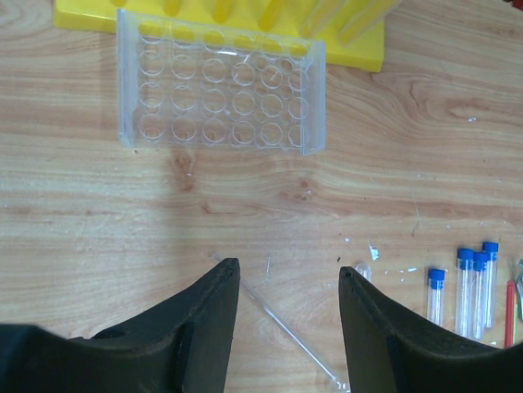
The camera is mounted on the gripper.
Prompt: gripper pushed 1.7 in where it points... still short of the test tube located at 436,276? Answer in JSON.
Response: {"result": true}

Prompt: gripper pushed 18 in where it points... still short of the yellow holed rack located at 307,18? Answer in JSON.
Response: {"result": false}

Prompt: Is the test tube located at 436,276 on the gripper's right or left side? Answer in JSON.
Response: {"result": "right"}

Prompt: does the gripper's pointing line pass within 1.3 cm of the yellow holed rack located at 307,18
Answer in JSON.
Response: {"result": false}

